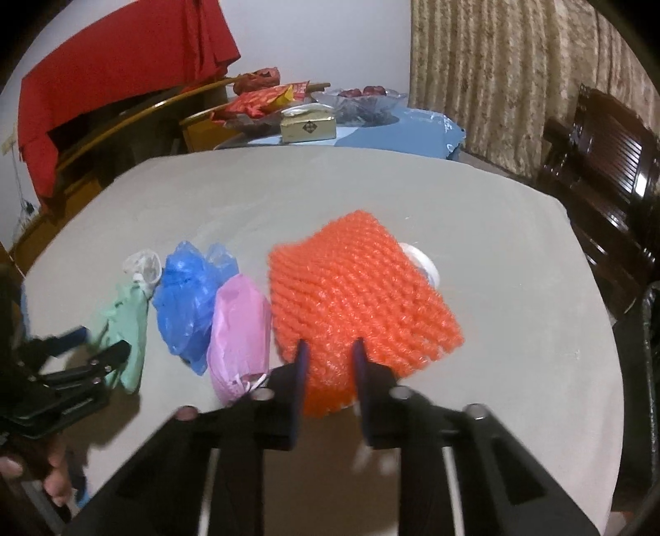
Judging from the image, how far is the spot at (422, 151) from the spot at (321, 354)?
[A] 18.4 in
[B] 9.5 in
A
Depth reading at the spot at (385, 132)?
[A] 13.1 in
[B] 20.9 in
B
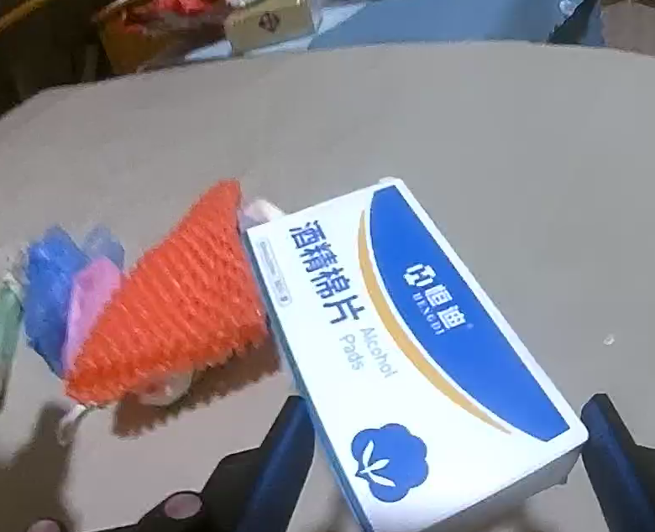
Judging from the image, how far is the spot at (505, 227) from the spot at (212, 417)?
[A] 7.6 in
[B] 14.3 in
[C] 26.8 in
A
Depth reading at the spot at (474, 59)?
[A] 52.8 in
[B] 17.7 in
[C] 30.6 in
B
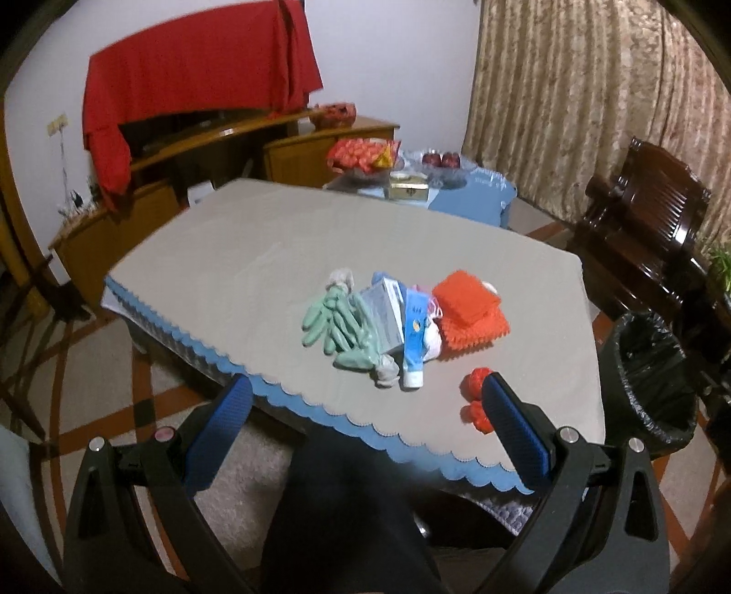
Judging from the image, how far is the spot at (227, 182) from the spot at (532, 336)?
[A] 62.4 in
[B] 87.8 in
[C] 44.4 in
A
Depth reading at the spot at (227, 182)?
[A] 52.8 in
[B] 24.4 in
A
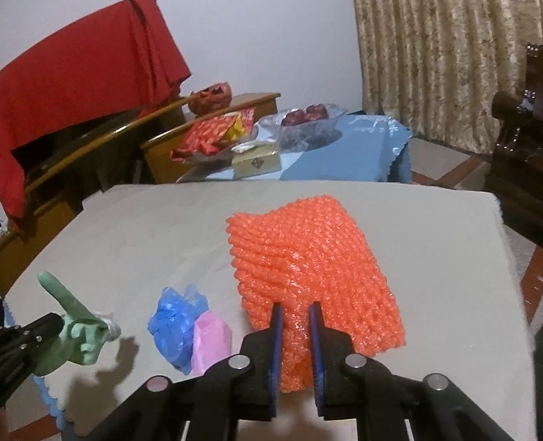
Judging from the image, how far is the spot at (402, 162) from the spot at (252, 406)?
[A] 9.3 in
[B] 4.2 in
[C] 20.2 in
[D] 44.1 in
D
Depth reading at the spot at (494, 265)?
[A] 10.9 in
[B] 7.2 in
A
